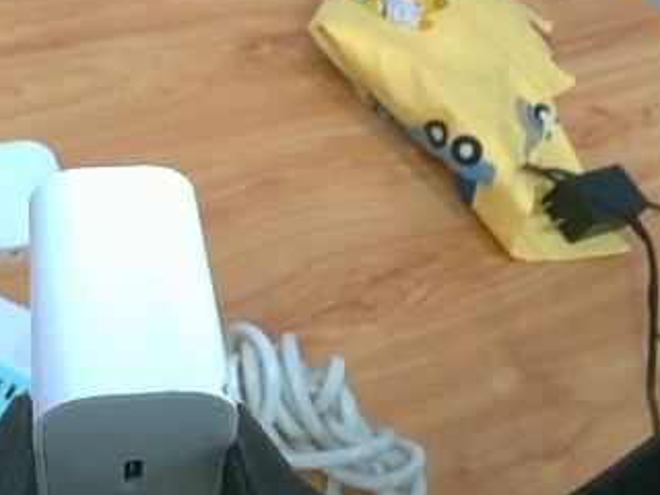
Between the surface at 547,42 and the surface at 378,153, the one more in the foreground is the surface at 378,153.
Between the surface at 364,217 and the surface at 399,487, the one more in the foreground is the surface at 399,487.
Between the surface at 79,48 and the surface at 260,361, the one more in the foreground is the surface at 260,361.
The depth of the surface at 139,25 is 55.9 centimetres.
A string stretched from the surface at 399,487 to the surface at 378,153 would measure 23.4 centimetres.
